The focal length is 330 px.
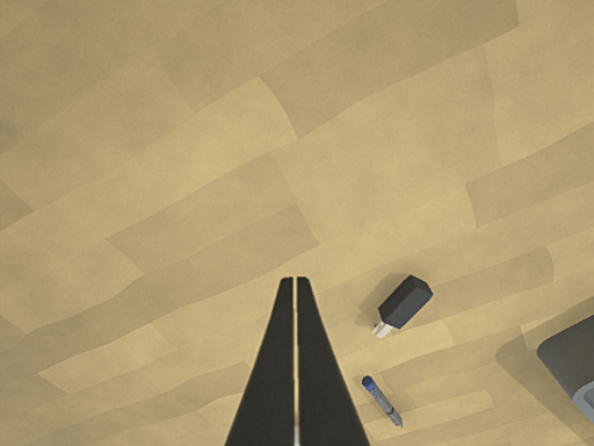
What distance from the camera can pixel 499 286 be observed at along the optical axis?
0.770ft

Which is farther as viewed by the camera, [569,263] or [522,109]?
[569,263]

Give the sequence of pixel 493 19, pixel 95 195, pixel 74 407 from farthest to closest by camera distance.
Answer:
pixel 74 407
pixel 95 195
pixel 493 19

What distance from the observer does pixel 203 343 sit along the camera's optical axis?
0.849 feet

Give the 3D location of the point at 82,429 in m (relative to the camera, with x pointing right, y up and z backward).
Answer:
(-0.208, -0.200, -0.317)

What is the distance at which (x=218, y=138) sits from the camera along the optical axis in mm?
177

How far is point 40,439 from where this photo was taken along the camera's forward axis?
324 millimetres

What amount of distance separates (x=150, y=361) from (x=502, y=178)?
291 mm

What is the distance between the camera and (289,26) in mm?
152

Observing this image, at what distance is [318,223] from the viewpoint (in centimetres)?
20.5

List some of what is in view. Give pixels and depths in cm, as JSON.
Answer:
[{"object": "pencil", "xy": [382, 400], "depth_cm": 28.6}, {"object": "plug", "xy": [401, 306], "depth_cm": 22.3}]

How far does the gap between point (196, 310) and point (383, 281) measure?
138 mm

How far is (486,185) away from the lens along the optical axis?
0.19 m

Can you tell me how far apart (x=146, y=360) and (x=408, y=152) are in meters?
0.26

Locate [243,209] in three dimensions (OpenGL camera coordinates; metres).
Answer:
(-0.033, 0.008, -0.199)

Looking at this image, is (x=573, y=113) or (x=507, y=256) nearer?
(x=573, y=113)

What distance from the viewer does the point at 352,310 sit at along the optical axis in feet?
0.80

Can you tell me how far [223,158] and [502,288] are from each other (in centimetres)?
21.5
